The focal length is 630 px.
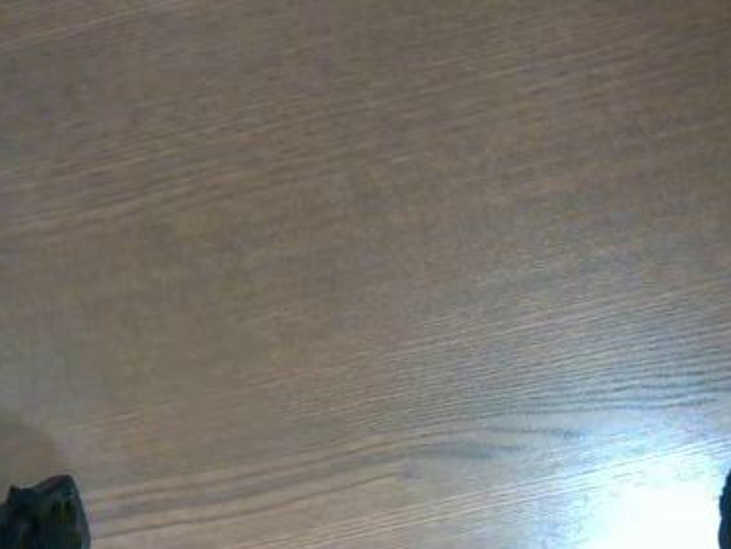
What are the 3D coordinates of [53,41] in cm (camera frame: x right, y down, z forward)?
(-16.5, -12.3, 33.8)

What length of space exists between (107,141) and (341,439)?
0.202m

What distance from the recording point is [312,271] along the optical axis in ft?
1.114

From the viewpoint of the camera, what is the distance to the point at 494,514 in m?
0.343

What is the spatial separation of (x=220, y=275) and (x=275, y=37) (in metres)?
0.128

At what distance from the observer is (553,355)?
0.337 meters

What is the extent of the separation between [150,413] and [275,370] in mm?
72

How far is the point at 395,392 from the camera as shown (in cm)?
34.1

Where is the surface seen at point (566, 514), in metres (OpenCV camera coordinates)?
(0.111, 0.132, 0.342)

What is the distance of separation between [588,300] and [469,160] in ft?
0.323

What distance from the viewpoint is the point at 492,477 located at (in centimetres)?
34.2

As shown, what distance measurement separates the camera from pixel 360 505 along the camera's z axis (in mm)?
345

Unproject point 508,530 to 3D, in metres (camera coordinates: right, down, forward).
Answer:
(0.079, 0.141, 0.343)

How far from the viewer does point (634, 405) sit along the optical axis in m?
0.337

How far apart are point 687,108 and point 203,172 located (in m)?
0.259

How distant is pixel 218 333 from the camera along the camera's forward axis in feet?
1.125

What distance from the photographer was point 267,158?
13.27 inches

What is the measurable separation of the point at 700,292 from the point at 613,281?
48 millimetres
